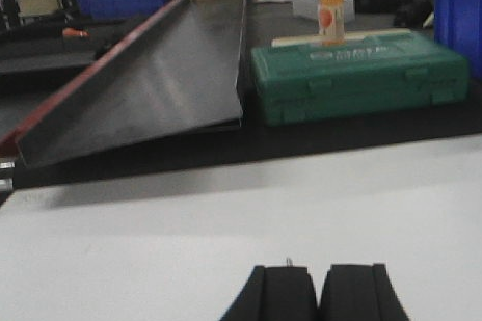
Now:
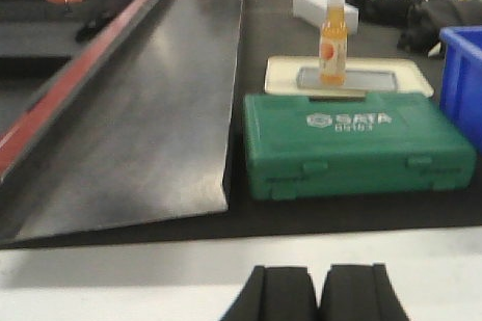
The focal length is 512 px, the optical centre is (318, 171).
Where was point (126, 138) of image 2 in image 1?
[146, 95]
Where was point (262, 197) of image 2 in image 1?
[274, 121]
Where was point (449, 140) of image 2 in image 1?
[443, 54]
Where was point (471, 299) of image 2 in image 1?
[475, 175]
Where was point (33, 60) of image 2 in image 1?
[56, 71]
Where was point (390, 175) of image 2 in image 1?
[390, 89]
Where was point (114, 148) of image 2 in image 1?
[137, 102]
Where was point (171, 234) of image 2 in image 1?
[194, 159]
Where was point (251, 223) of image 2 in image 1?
[267, 144]
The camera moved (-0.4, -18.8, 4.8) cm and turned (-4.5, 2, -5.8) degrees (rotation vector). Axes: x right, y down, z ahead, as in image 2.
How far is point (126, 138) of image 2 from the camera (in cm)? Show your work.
Same point in image 1: (146, 95)
Lens distortion: small
Corrected for the turn = (146, 95) rotated by (4.5, -2, 5.8) degrees = (134, 34)
Shift in y = 34 − 138 = -104 px
Pixels from centre = 34 − 171 = -137 px
Depth = (focal length × move down − pixels from centre × move ahead) / shift = (512 × (-18.8) − (-137) × 4.8) / (-104) = (-9625.6 − (-657.6)) / (-104) = -8968 / (-104) = 86.2 cm
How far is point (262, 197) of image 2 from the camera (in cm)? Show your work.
Same point in image 1: (274, 121)
Lens distortion: small
Corrected for the turn = (274, 121) rotated by (4.5, -2, 5.8) degrees = (263, 75)
Shift in y = 75 − 197 = -122 px
Pixels from centre = 75 − 171 = -96 px
Depth = (focal length × move down − pixels from centre × move ahead) / shift = (512 × (-18.8) − (-96) × 4.8) / (-122) = (-9625.6 − (-460.8)) / (-122) = -9164.8 / (-122) = 75.1 cm
